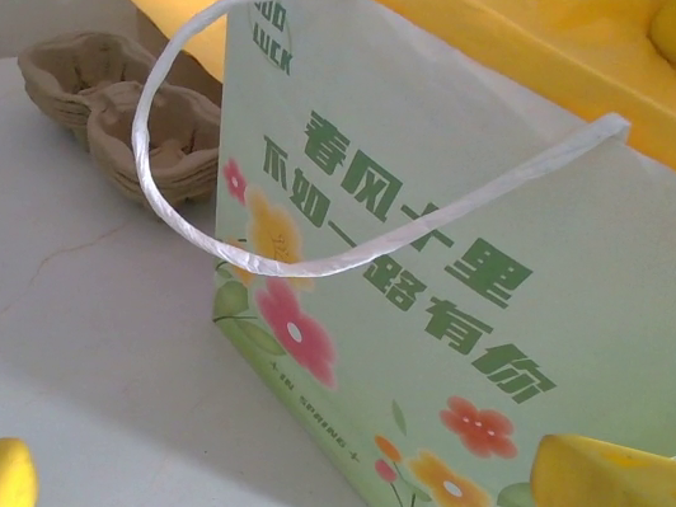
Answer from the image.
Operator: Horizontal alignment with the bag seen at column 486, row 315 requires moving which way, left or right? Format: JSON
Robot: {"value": "right"}
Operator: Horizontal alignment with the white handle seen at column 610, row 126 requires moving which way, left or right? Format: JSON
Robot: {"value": "right"}
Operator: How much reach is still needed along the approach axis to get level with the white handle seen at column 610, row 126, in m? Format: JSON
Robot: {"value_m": 0.03}
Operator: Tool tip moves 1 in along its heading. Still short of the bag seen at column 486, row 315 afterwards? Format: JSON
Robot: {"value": true}
